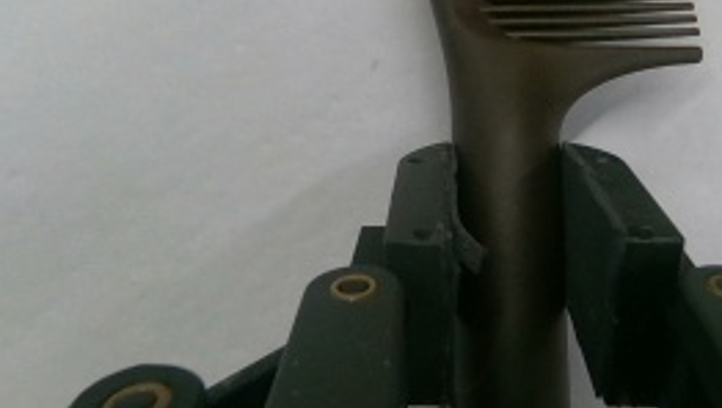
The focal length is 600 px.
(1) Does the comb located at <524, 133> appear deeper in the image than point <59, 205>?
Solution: no
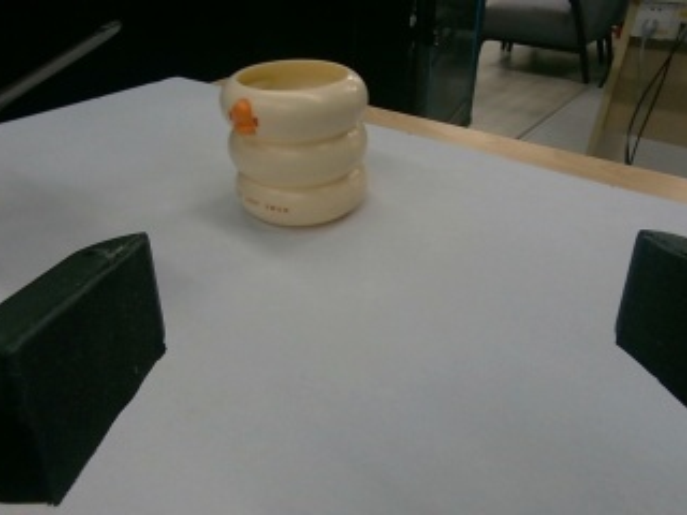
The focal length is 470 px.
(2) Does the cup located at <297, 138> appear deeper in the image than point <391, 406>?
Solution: yes
